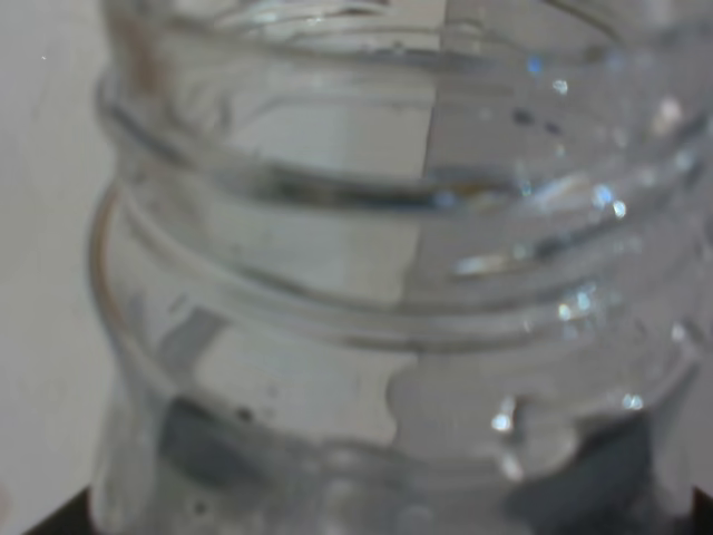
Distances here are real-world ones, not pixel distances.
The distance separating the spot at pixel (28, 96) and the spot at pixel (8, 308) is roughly 2.7 inches.
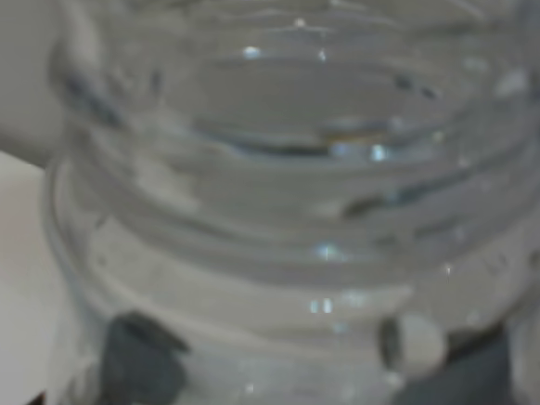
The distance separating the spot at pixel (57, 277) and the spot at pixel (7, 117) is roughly 6.1 inches.
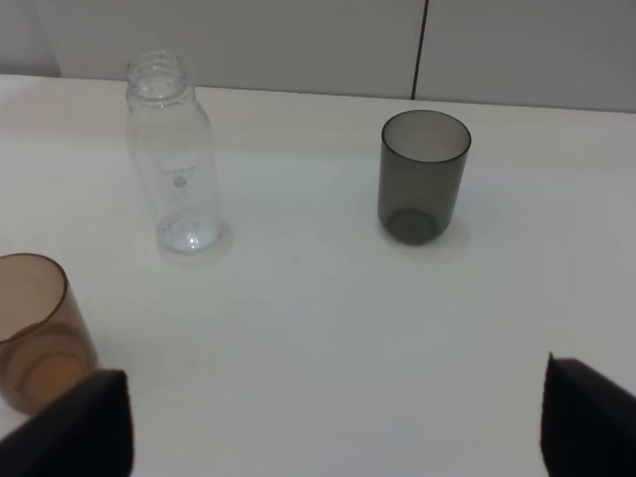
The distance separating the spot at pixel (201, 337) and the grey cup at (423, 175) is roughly 8.3 inches.
